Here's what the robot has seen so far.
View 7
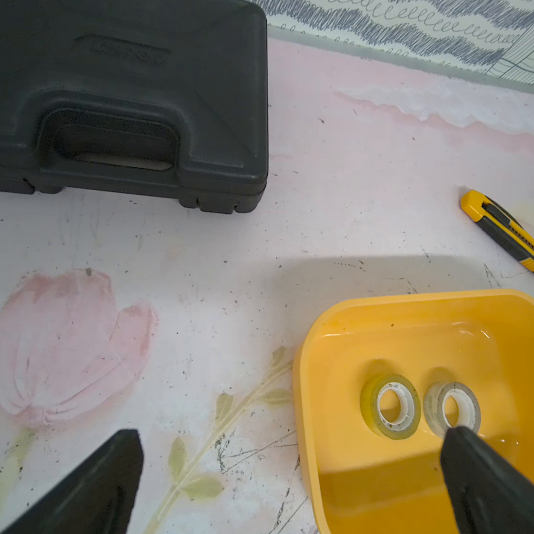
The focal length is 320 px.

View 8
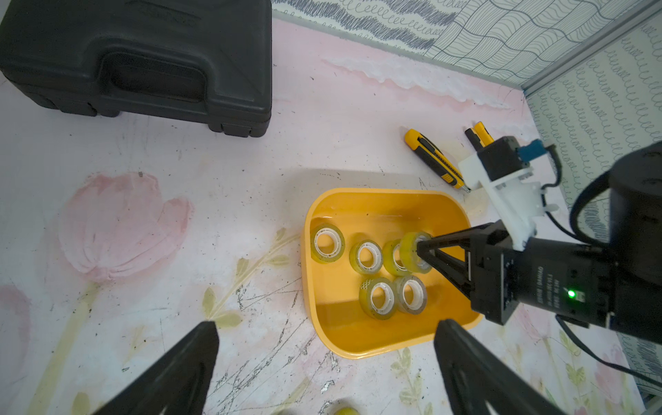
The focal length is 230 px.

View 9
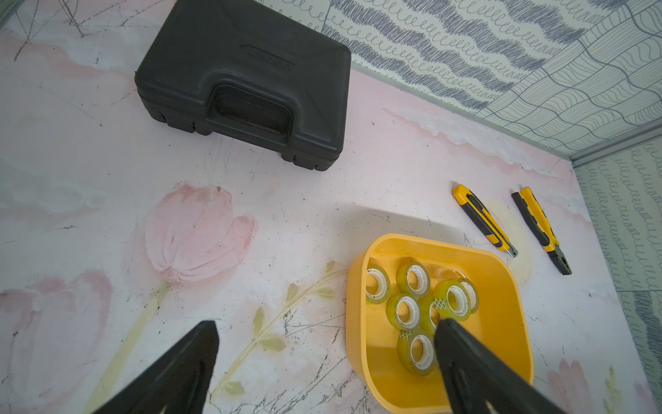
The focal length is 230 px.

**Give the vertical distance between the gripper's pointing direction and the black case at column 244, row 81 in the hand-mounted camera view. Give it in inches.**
Up 3.2 inches

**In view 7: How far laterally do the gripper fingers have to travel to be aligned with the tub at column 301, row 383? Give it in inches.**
Right 0.2 inches

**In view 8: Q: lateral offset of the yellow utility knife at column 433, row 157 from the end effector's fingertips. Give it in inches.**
Right 7.4 inches

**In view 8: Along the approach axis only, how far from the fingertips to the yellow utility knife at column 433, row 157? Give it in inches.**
13.1 inches

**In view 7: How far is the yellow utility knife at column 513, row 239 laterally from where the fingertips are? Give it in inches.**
Right 10.0 inches

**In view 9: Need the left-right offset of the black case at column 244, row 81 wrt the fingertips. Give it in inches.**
Left 3.8 inches

